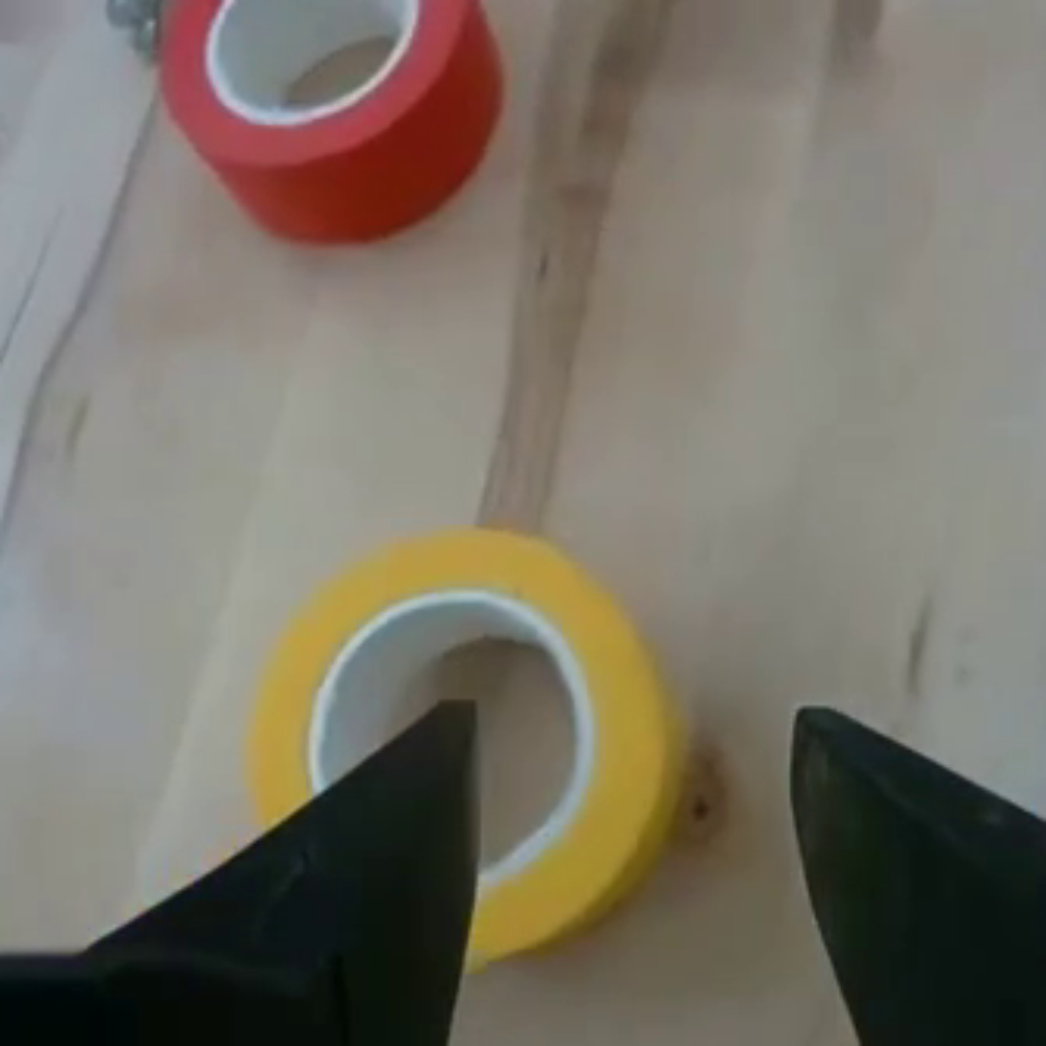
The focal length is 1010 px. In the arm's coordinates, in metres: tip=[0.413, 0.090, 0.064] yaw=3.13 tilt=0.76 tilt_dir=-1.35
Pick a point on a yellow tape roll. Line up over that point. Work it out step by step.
Yellow tape roll: pixel (469, 582)
Where the gripper would land: (697, 839)
Gap right in the picture ≈ -0.030 m
Gap up in the picture ≈ 0.037 m
Picture right, in the arm's axes = (cos(yaw), sin(yaw)) = (cos(3.13), sin(3.13)) = (-1.000, 0.012)
Picture up, in the arm's axes = (-sin(yaw), cos(yaw)) = (-0.012, -1.000)
Move = gap right * picture right + gap up * picture up = -0.030 * (-1.000, 0.012) + 0.037 * (-0.012, -1.000) = (0.030, -0.037) m
Goal = tip + move = (0.413, 0.090) + (0.030, -0.037) = (0.443, 0.053) m
Length of the move = sqrt(0.030^2 + (-0.037)^2) = 0.048 m
Lined up already (within 0.02 m)? 0.048 >= 0.02, so no
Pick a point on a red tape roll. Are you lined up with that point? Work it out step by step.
Red tape roll: pixel (338, 170)
Where the gripper would land: (697, 839)
Gap right in the picture ≈ -0.062 m
Gap up in the picture ≈ 0.131 m
Picture right, in the arm's axes = (cos(yaw), sin(yaw)) = (cos(3.13), sin(3.13)) = (-1.000, 0.012)
Picture up, in the arm's axes = (-sin(yaw), cos(yaw)) = (-0.012, -1.000)
Move = gap right * picture right + gap up * picture up = -0.062 * (-1.000, 0.012) + 0.131 * (-0.012, -1.000) = (0.060, -0.132) m
Goal = tip + move = (0.413, 0.090) + (0.060, -0.132) = (0.473, -0.042) m
Length of the move = sqrt(0.060^2 + (-0.132)^2) = 0.145 m
Lined up (within 0.02 m)? 0.145 >= 0.02, so no
